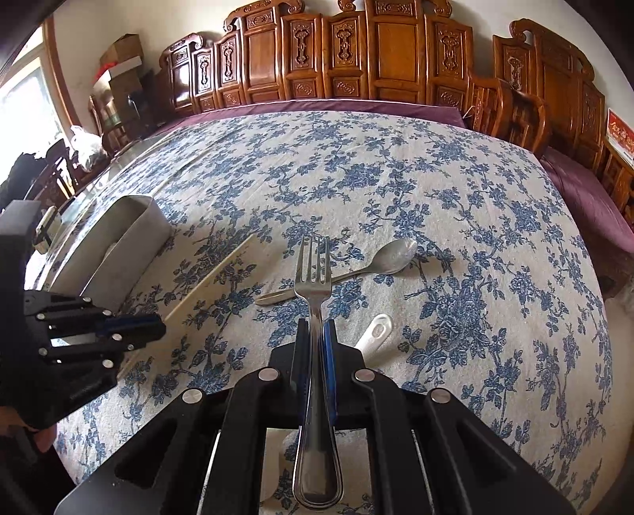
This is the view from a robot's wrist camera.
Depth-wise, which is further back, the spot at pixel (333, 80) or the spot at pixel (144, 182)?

the spot at pixel (333, 80)

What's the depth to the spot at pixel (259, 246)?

238 millimeters

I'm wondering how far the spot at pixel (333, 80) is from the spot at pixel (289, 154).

917 millimeters

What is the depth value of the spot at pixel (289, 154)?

357 millimeters

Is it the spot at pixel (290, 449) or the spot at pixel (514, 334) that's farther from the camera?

the spot at pixel (514, 334)

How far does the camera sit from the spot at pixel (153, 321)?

162 millimeters

